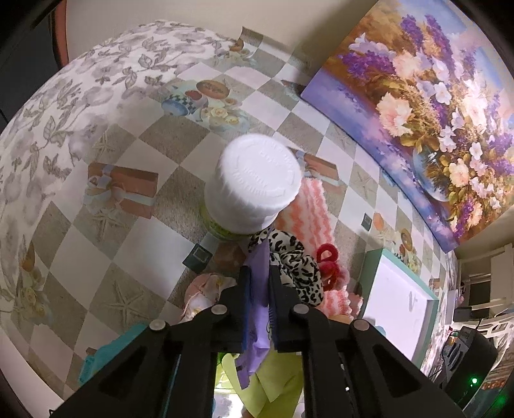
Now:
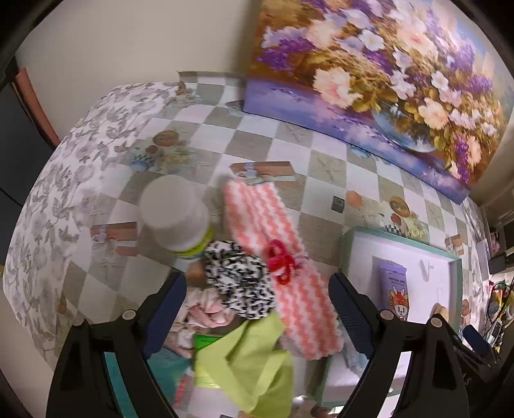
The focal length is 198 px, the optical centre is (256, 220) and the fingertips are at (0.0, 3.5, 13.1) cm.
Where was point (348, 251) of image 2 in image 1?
[372, 271]
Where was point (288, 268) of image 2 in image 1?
[333, 275]
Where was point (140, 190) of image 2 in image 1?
[171, 136]
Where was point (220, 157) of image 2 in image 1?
[272, 134]
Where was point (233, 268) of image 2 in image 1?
[294, 266]
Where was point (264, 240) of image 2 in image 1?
[313, 240]
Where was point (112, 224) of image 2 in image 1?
[122, 168]
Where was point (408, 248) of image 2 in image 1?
[406, 279]
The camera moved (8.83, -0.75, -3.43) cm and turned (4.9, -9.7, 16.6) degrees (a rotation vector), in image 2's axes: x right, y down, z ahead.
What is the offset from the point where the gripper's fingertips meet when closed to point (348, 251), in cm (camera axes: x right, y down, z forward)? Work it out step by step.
Match in image 1: (372, 271)
Lens distortion: too large to triangulate
Estimated depth ~ 22.0 cm
Right of the camera ~ 11.2 cm
Down from the camera ~ 3.8 cm
From the fingertips = (right, down, depth) - fingertips = (11.2, 3.8, 22.0) - (0.0, 3.5, 13.1) = (11.2, 0.3, 8.9) cm
Would the fingertips close on that exact spot? no
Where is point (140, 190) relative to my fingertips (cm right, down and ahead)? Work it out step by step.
Match in image 1: (171, 136)
Lens distortion: too large to triangulate
Estimated depth ~ 25.9 cm
Right of the camera ~ -17.5 cm
Down from the camera ~ -4.5 cm
From the fingertips = (right, down, depth) - fingertips = (-17.5, -4.5, 25.9) - (0.0, 3.5, 13.1) = (-17.5, -8.0, 12.8) cm
Would the fingertips close on that exact spot? no
